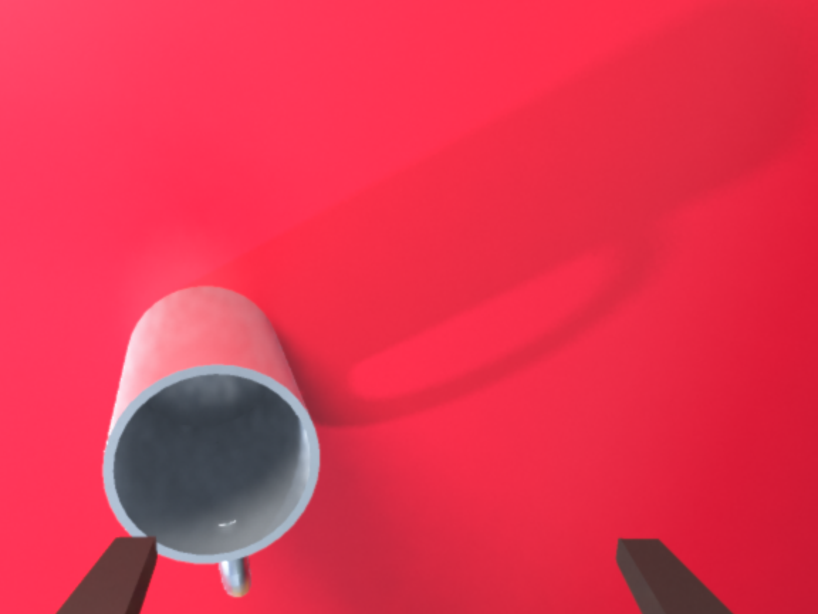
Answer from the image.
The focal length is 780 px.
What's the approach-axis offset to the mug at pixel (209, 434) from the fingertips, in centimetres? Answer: About 17.9 centimetres, forward only.
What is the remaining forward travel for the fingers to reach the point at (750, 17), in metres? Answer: The point at (750, 17): 0.253 metres.
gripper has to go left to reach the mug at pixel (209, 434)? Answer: Yes.
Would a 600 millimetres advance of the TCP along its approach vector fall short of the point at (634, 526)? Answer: No.
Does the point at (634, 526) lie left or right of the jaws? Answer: My answer: right.
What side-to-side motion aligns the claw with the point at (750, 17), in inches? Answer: Should be 7.1 inches to the right.
